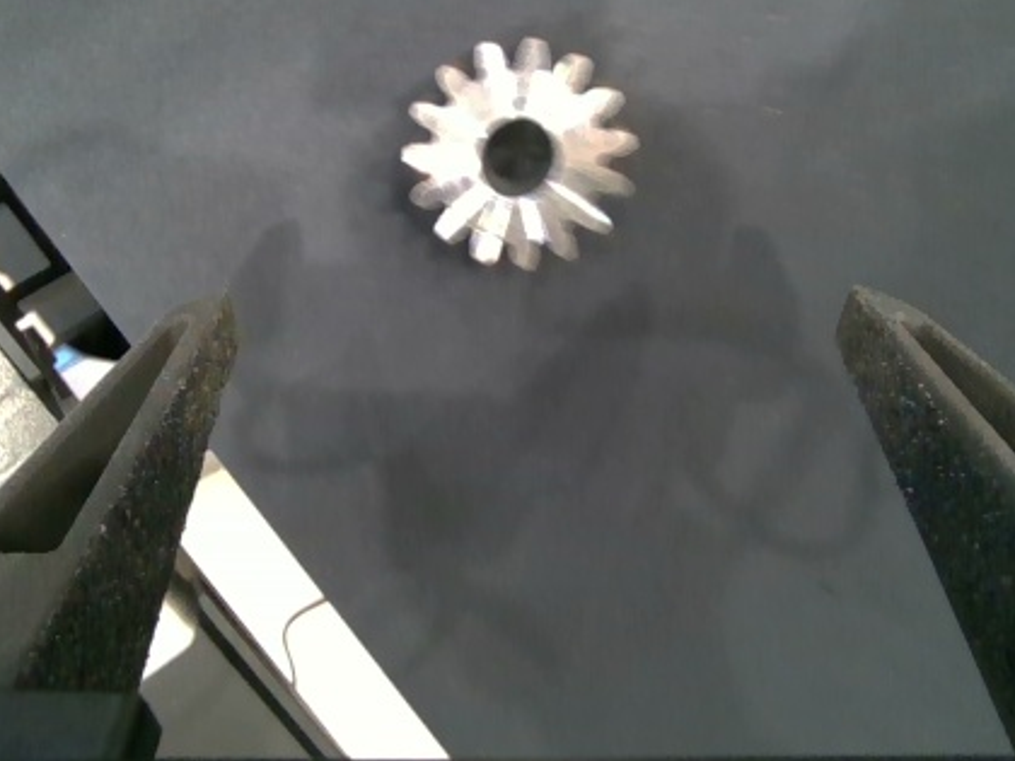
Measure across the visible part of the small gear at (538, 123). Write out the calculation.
True size ≈ 4.0 cm
Opposite edges: (466, 236), (583, 55)
Apparent size = √((583 - 466)² + (236 - 55)²) = 216 px
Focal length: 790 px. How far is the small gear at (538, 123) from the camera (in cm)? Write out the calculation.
Depth = focal length · true size / apparent size = 790 · 4.0 / 216 = 14.6 cm
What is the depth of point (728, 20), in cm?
15.7
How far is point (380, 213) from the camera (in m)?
0.177
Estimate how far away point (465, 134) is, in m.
0.144
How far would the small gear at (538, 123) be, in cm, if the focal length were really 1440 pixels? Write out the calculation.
Depth = focal length · true size / apparent size = 1440 · 4.0 / 216 = 26.7 cm
